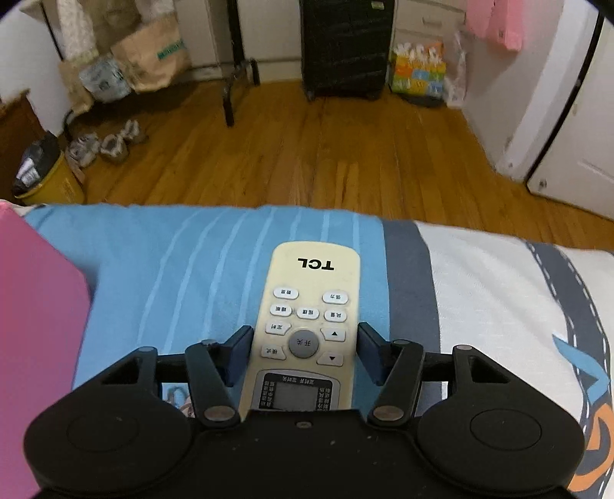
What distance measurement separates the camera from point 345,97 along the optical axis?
43.75 inches

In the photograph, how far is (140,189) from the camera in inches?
33.66

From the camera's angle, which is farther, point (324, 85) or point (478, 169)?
point (324, 85)

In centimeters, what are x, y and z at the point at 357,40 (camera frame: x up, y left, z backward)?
(88.2, -20.9, -84.7)

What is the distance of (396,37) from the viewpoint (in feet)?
3.113

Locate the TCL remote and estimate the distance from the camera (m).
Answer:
(313, 299), 0.137 m

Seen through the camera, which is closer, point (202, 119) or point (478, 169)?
point (478, 169)

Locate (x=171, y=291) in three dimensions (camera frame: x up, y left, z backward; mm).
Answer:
(-17, 96, -194)

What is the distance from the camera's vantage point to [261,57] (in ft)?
3.543

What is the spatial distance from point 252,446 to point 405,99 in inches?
56.03

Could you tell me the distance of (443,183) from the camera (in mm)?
842

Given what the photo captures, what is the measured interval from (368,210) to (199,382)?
2.495 feet

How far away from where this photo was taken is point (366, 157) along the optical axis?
2.938ft

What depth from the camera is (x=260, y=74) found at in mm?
1170

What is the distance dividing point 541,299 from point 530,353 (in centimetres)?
5.3

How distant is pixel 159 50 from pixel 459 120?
136.4 centimetres

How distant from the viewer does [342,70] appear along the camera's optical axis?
0.973 metres

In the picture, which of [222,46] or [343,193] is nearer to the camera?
[343,193]
